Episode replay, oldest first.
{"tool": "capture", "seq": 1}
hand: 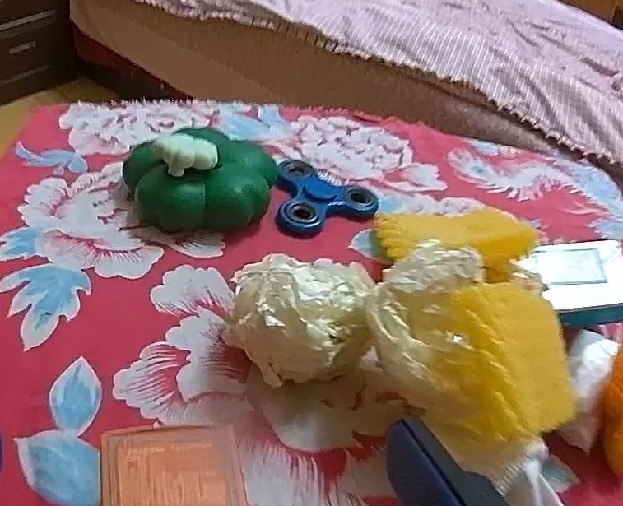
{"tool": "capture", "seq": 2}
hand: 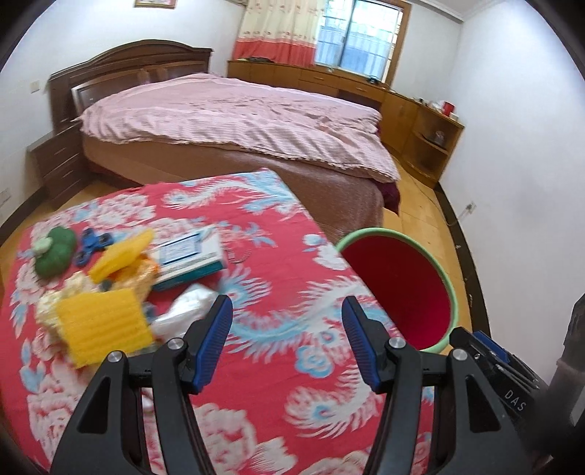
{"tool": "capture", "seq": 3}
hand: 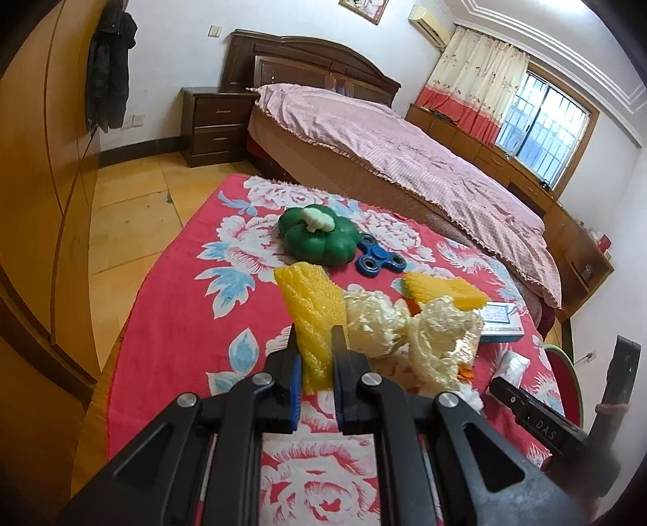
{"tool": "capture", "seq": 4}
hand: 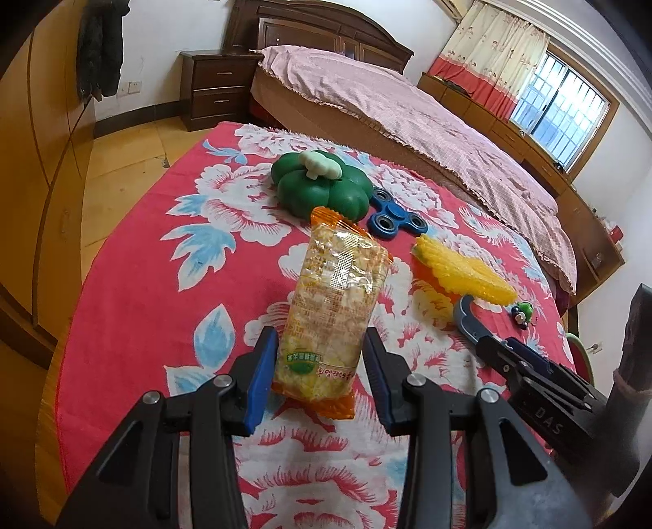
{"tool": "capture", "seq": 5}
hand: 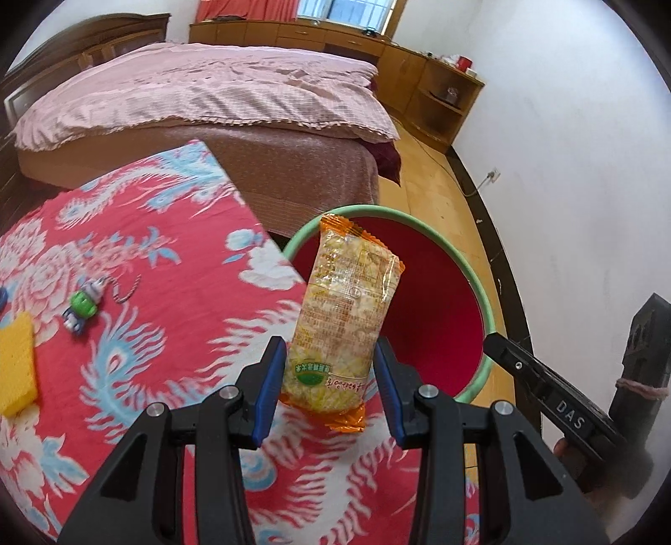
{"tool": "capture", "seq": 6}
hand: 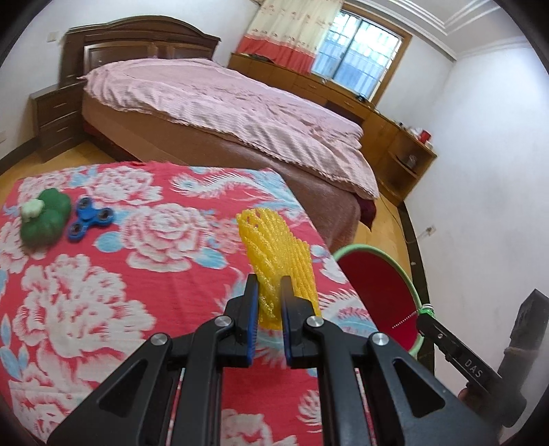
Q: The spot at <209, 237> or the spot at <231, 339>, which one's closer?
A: the spot at <231, 339>
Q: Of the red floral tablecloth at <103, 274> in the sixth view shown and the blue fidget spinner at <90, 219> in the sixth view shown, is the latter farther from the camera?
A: yes
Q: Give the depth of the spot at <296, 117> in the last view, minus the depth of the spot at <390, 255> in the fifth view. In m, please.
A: 0.99 m
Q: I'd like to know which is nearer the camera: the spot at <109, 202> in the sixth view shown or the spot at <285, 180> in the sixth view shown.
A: the spot at <109, 202> in the sixth view shown
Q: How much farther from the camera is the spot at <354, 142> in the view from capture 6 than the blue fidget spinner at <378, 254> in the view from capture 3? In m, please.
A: 0.89 m
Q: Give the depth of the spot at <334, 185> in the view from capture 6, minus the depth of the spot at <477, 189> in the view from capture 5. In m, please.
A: -0.72 m
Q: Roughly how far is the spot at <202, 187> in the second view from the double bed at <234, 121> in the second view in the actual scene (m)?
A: around 0.60 m
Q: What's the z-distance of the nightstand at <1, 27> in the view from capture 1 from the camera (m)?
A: around 1.25 m
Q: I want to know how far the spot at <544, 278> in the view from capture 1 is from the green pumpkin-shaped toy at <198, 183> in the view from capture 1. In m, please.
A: around 0.21 m
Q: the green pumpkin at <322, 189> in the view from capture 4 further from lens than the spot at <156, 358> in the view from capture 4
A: yes
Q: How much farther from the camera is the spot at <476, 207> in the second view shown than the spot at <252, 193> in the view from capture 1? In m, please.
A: 0.89 m
